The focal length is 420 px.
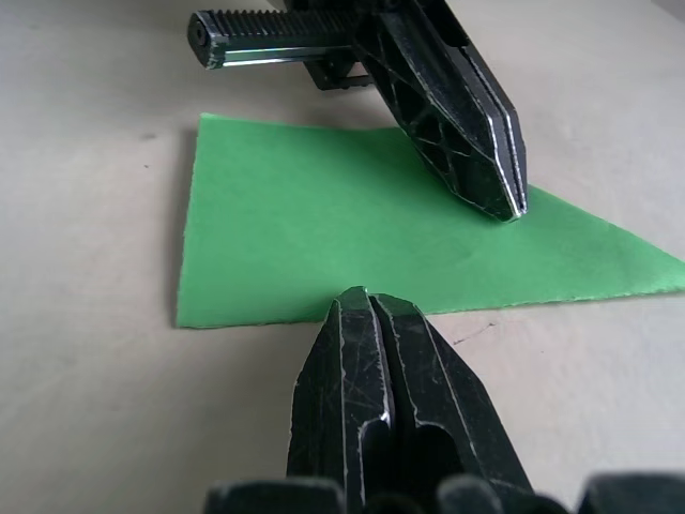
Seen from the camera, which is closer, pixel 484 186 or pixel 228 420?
pixel 228 420

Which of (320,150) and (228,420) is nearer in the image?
(228,420)

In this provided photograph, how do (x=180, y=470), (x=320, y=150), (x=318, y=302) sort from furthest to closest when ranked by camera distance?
(x=320, y=150) → (x=318, y=302) → (x=180, y=470)

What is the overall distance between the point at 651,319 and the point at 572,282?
0.025m

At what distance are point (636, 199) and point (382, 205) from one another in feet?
0.316

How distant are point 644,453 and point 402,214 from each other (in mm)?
84

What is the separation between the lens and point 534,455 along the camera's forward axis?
93mm

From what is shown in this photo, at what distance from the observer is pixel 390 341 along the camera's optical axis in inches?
2.85

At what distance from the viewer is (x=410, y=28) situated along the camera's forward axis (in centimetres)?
11.8

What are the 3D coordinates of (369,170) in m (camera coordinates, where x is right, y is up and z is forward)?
(0.009, 0.026, 0.132)

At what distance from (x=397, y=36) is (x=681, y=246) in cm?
11.3

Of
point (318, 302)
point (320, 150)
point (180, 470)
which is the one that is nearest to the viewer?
point (180, 470)

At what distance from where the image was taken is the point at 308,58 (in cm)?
12.7

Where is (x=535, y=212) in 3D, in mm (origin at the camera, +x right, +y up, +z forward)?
(63, 13, 135)

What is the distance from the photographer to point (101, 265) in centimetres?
9.9

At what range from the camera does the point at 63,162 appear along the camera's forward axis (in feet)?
0.378

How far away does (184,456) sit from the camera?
0.079m

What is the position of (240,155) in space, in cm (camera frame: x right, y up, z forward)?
(-3.0, 2.9, 12.4)

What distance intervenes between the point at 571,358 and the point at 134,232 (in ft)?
0.384

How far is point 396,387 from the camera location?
0.064 m

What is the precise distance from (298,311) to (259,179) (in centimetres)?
4.2

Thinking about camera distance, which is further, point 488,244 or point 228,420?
point 488,244

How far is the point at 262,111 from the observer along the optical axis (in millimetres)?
142
